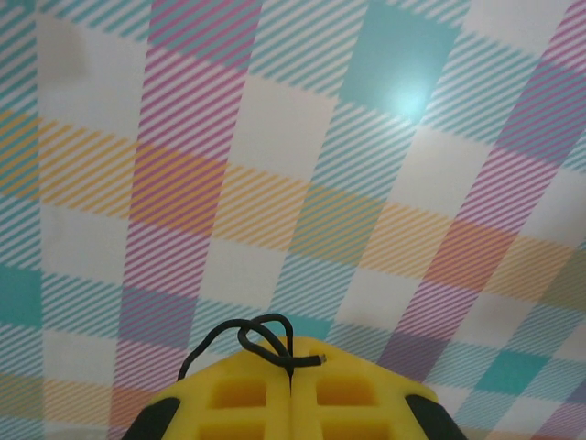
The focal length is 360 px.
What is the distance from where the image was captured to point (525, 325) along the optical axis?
0.498 metres

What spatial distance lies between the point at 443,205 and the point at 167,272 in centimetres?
32.2

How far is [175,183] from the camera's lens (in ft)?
1.197

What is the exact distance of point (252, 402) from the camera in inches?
2.85

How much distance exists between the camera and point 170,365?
1.570ft

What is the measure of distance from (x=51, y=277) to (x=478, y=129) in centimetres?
48.9

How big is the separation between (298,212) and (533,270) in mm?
317

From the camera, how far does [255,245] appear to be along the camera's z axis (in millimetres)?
405

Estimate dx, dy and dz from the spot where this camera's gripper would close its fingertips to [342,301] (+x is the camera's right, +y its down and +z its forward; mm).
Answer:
(68, 65, 359)

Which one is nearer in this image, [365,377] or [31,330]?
[365,377]

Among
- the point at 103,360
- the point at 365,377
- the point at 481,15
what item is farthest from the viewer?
the point at 103,360

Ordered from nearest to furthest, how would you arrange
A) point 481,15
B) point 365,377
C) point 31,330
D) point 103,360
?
1. point 365,377
2. point 481,15
3. point 31,330
4. point 103,360

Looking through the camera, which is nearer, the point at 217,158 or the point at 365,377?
the point at 365,377

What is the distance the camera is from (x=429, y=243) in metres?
0.422

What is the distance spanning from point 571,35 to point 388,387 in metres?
0.412

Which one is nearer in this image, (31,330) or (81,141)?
(81,141)

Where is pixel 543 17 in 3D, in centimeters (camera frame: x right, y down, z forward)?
(23.0, -18.3, 32.0)

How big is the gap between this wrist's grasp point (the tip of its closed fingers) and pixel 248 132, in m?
0.284

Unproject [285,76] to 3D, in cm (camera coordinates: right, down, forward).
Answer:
(-0.2, -13.2, 32.7)

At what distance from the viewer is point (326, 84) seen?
33.2cm

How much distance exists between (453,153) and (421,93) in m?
0.075

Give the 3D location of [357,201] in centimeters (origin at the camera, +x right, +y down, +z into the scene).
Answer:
(7.5, -2.2, 38.9)

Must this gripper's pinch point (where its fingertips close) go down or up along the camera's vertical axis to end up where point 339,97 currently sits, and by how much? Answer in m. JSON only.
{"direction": "up", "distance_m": 0.152}

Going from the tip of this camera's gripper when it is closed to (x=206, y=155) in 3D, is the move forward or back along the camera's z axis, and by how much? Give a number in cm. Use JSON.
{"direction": "forward", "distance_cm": 26.1}

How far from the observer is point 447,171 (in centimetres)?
38.1

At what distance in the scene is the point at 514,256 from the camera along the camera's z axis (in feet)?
1.445

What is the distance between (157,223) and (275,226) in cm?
12.6
